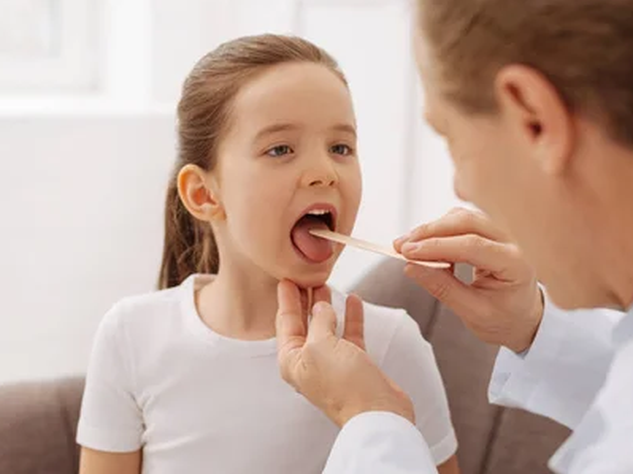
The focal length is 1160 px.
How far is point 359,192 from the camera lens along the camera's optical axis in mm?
1287

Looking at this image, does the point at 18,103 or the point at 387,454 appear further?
the point at 18,103

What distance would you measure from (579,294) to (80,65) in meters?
2.41

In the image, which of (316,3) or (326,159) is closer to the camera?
(326,159)

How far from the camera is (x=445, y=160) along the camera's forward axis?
219cm

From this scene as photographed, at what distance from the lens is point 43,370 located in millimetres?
2761

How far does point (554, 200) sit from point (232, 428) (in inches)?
25.9

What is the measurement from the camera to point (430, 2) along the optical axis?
0.76 m

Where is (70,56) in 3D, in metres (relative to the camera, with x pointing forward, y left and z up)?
(3.04, 0.64, 0.47)

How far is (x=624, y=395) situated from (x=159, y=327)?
28.4 inches

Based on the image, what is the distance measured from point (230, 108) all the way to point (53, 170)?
4.78ft

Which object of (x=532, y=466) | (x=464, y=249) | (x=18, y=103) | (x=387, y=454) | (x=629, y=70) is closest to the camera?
(x=629, y=70)

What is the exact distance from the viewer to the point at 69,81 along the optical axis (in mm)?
3042

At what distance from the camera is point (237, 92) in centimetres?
130

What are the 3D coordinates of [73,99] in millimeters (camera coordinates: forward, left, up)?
(2967, 619, 352)

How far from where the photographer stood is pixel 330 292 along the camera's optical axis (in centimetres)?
134

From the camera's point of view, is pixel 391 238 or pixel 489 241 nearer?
pixel 489 241

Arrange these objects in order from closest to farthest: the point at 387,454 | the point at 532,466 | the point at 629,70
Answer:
the point at 629,70, the point at 387,454, the point at 532,466

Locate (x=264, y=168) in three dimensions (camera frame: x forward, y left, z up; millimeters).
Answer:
(1260, 57, 74)

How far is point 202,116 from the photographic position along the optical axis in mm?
1338

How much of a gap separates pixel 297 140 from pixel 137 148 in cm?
153

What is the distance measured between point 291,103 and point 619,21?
614 mm

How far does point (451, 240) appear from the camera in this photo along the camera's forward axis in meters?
1.16
